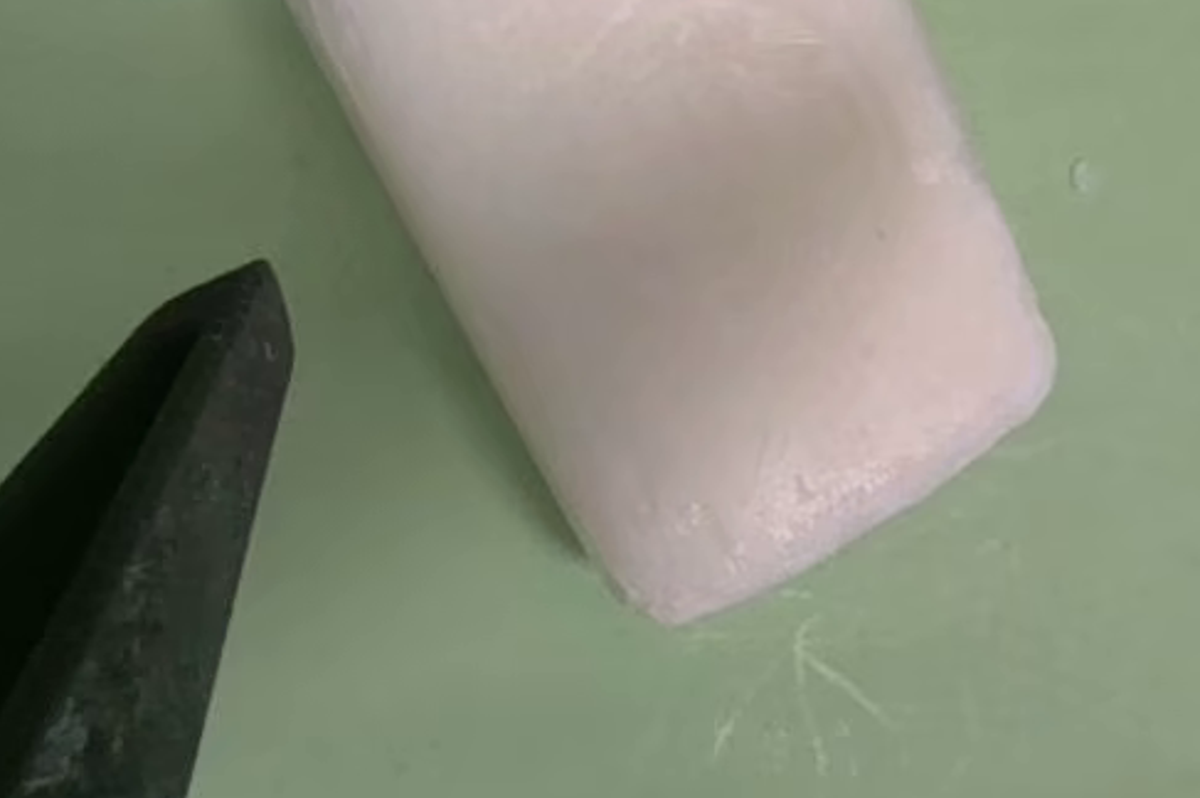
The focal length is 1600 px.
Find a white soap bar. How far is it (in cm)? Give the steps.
Pixel: (607, 20)
Opposite edges: (451, 303), (930, 55)
Apparent size = √((930 - 451)² + (303 - 55)²) = 539 px
True size ≈ 6.1 cm
Distance from the camera = focal length · true size / apparent size = 1600 · 6.1 / 539 = 18.1 cm
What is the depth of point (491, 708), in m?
0.20
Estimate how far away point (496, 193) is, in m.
0.17
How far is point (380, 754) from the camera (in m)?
0.20
